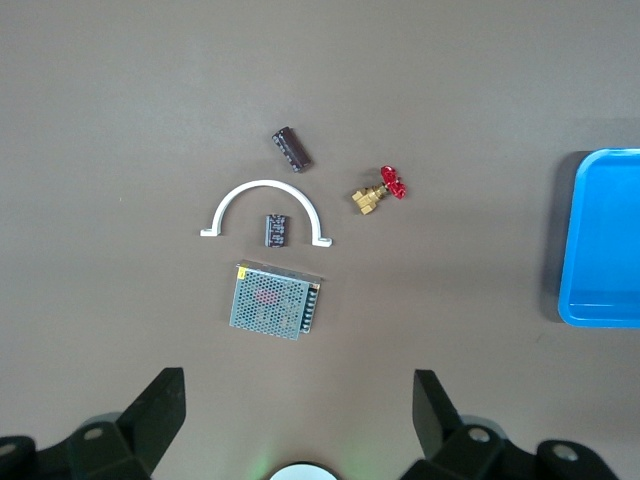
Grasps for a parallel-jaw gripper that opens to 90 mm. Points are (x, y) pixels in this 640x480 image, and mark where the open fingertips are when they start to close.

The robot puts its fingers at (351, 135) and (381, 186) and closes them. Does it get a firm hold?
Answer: No

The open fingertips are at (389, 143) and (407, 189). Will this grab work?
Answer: No

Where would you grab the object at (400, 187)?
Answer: [[378, 188], [404, 174]]

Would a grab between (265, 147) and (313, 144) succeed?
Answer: Yes

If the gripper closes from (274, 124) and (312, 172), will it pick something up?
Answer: Yes

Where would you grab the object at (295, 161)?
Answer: [[279, 158], [305, 140]]

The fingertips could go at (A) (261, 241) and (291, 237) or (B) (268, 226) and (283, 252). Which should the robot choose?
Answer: A

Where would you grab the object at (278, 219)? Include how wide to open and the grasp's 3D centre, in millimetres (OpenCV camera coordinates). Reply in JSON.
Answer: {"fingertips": [[261, 228], [292, 230]], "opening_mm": 48, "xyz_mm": [-72, -22, 598]}

